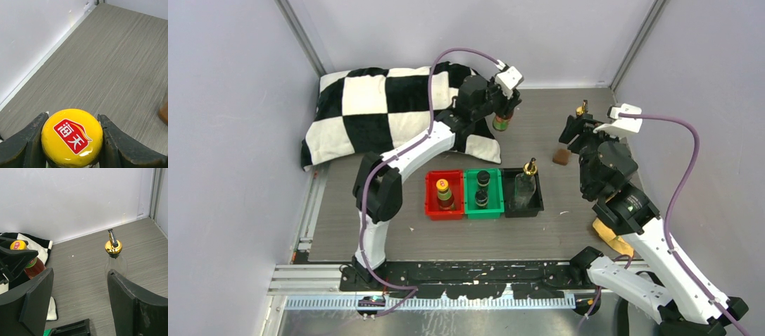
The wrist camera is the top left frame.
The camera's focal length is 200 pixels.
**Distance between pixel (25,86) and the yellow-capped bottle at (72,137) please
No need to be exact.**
Approx. 44 centimeters.

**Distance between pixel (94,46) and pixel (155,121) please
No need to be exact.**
Approx. 25 centimeters.

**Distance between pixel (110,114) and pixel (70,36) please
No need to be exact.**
Approx. 27 centimeters.

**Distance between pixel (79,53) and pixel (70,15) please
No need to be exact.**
Approx. 14 centimeters.

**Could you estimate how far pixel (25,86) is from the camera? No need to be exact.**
Approx. 51 centimeters.

